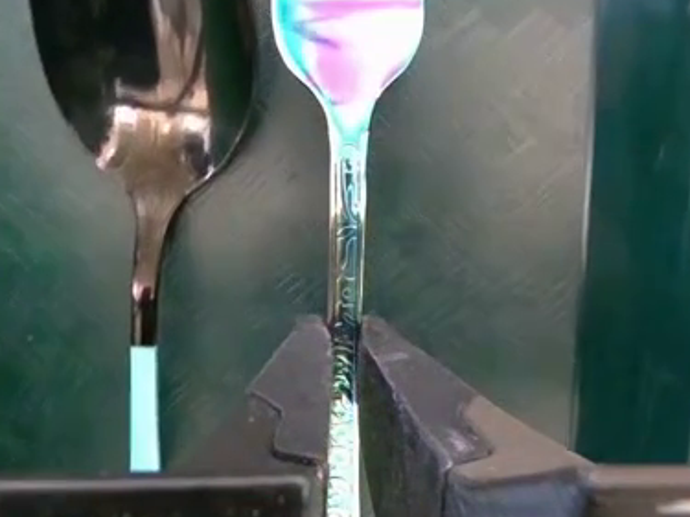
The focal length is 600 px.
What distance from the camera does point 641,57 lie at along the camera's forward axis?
0.368 feet

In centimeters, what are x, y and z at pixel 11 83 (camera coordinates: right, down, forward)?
(-6.8, -3.6, 11.7)

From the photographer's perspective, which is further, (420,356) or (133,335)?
(133,335)

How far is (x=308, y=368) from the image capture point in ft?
0.270

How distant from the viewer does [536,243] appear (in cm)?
11.8

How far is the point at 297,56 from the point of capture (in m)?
0.102

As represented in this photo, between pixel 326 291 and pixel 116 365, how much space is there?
4.8 cm

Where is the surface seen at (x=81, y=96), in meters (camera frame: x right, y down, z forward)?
(-0.049, -0.030, 0.107)

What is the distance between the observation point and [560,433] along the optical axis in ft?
0.402

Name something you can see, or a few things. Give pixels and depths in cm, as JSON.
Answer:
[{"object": "spoon", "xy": [140, 48], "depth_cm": 10.5}, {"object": "fork", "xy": [345, 32], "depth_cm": 10.1}]

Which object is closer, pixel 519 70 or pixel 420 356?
pixel 420 356

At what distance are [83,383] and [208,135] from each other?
0.200 ft

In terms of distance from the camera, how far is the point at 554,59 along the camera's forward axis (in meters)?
0.113

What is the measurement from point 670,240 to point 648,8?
42mm

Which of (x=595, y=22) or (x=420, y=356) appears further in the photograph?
(x=595, y=22)

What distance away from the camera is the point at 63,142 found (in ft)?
0.388

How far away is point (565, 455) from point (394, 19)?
7.3 centimetres

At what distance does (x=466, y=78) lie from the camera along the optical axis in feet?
0.374
